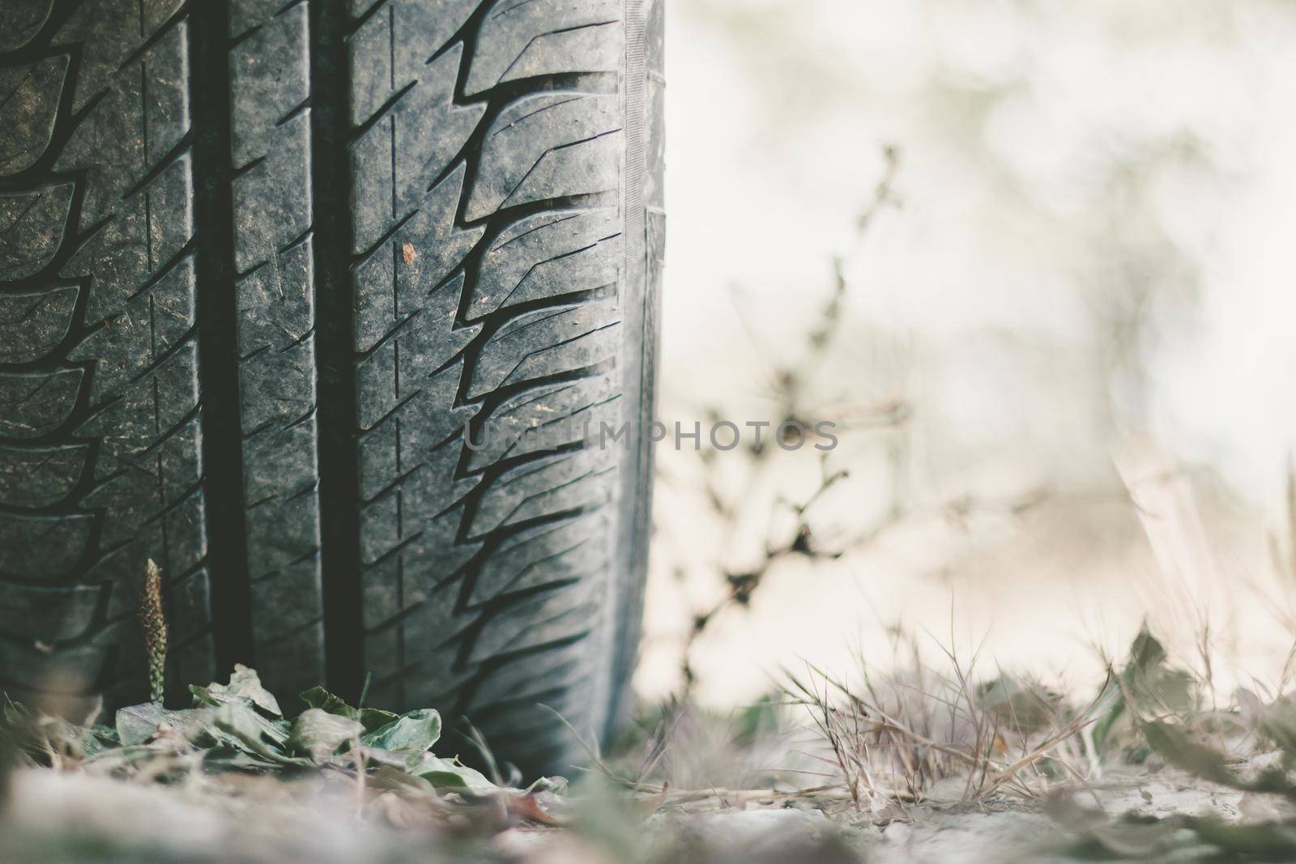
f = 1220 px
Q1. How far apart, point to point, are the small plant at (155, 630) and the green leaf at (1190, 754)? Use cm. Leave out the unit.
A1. 28.0

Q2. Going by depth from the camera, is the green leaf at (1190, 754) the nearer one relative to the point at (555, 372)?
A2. Yep

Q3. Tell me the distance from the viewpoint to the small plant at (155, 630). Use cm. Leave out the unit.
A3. 33.8

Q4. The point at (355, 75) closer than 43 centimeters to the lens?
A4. Yep

